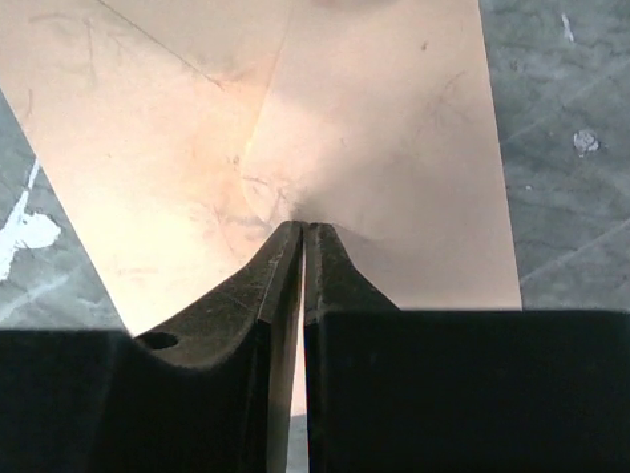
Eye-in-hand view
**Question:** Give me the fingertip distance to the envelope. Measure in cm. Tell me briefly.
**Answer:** The envelope is located 3.9 centimetres from the end effector's fingertips.

